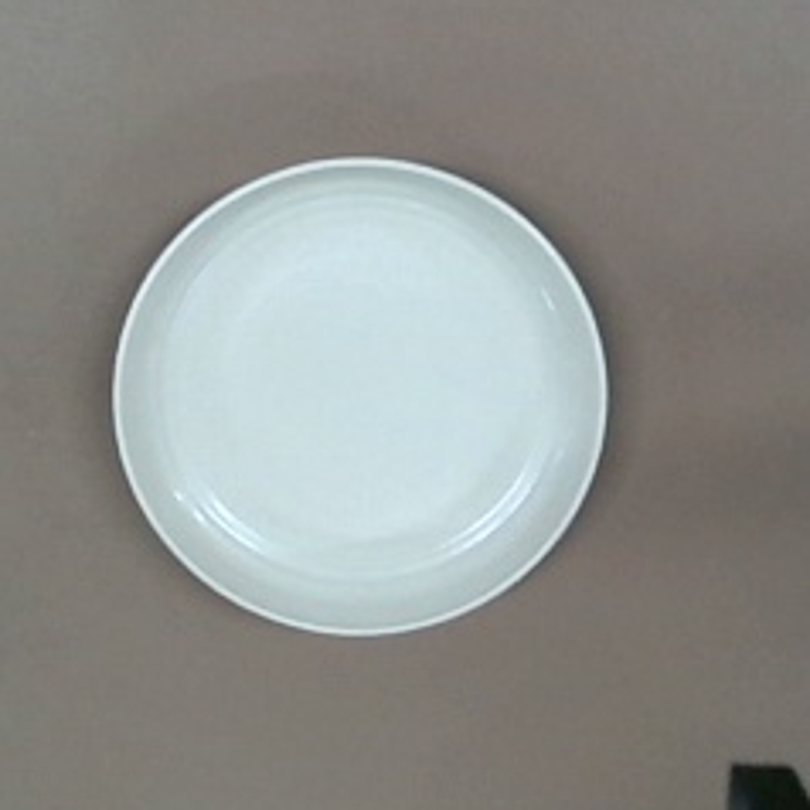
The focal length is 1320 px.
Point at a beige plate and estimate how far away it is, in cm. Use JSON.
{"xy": [359, 396], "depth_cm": 55.2}
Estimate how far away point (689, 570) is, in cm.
57.6
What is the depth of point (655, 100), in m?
0.54
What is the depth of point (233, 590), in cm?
54.6
